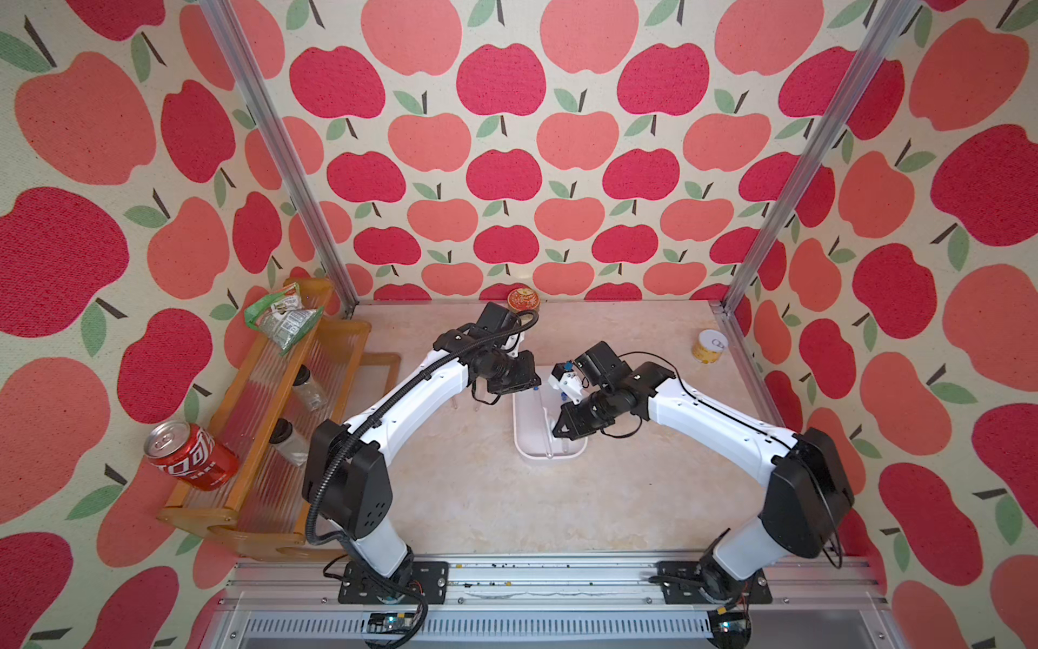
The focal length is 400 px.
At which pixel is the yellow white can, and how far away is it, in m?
(710, 345), 1.053 m
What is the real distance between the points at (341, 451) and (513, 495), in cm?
51.6
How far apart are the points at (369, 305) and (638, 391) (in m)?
0.95
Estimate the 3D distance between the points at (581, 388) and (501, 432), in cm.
29.1
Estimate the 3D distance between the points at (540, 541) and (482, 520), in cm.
12.7
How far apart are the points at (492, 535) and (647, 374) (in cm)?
47.3
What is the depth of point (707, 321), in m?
1.18
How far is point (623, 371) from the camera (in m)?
0.67
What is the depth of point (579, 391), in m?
0.76
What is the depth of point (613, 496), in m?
0.86
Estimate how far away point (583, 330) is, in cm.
116.4
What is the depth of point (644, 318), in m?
1.19
